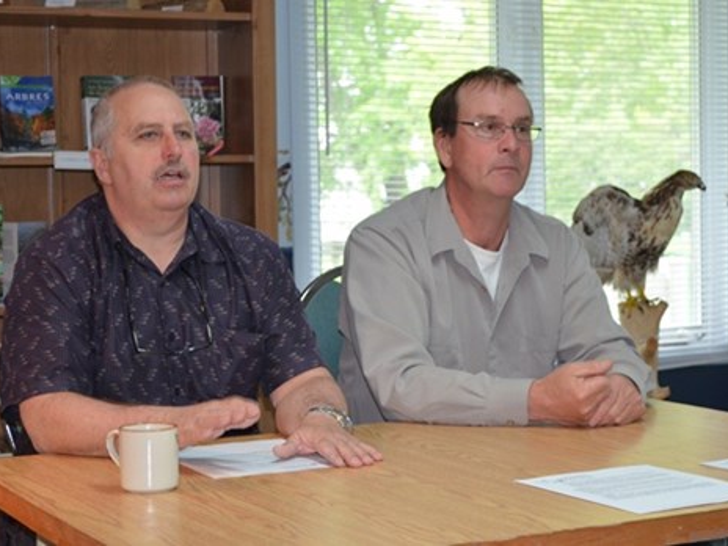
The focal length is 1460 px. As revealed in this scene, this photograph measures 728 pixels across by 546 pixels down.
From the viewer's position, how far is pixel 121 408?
7.69ft

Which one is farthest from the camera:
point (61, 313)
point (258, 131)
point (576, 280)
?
point (258, 131)

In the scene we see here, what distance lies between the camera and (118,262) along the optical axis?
105 inches

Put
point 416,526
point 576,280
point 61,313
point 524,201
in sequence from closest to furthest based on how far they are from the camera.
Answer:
point 416,526 → point 61,313 → point 576,280 → point 524,201

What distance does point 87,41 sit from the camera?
14.4 ft

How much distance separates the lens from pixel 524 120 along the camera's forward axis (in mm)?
3078

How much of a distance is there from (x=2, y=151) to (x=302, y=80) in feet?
3.33

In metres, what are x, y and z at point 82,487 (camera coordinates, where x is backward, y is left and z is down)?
(-2.07, 0.40, 0.30)

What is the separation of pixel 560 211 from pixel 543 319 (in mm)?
2301

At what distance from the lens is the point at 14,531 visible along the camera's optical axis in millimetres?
2630

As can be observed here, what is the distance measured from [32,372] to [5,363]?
0.10 meters

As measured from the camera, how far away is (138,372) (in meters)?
2.66

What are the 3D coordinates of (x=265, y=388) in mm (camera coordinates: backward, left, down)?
(-2797, 187, 220)

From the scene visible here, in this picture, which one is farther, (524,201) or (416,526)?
(524,201)

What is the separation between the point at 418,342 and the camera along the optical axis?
2774 mm

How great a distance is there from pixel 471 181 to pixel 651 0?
264cm

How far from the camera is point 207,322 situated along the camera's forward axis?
2.71 m

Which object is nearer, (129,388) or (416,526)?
(416,526)

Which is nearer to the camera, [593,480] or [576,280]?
[593,480]

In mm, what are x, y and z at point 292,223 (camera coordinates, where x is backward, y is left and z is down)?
(-4723, 230, -160)

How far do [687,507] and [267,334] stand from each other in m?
1.12

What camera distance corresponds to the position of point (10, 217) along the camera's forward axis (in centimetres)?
434

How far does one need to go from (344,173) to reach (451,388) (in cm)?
230
